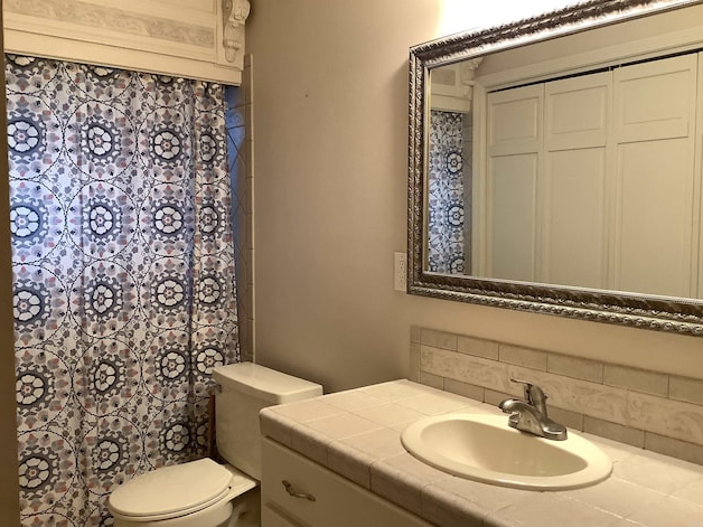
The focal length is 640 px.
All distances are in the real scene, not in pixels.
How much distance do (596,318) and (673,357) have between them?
0.18 m

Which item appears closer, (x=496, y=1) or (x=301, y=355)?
(x=496, y=1)

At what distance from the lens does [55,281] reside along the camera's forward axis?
2.35 metres

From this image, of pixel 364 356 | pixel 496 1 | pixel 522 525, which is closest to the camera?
pixel 522 525

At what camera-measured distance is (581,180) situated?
1.54 meters

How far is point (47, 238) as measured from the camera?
7.63 feet

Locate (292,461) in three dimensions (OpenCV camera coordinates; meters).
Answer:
(-0.15, 0.50, 1.61)

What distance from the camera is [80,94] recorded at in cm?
238

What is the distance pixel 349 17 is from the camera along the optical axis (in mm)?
2231

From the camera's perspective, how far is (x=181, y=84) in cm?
262

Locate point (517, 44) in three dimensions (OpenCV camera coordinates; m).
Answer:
(0.43, -0.57, 1.67)

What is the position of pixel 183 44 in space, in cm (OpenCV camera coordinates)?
(-68, -88, 257)

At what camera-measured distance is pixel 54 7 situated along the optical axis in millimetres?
2271

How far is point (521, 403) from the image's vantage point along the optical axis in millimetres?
1499

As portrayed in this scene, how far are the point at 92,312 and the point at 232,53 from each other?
1.21 m

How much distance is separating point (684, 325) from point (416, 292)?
81 centimetres

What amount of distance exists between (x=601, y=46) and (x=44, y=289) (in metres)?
1.98

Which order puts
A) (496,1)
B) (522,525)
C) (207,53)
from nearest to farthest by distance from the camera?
(522,525) < (496,1) < (207,53)

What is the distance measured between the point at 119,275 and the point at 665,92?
6.52ft

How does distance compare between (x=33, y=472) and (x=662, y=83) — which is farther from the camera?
(x=33, y=472)

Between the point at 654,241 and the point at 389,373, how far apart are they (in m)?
0.99

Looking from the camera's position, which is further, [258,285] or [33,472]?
[258,285]

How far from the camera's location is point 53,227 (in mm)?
2340
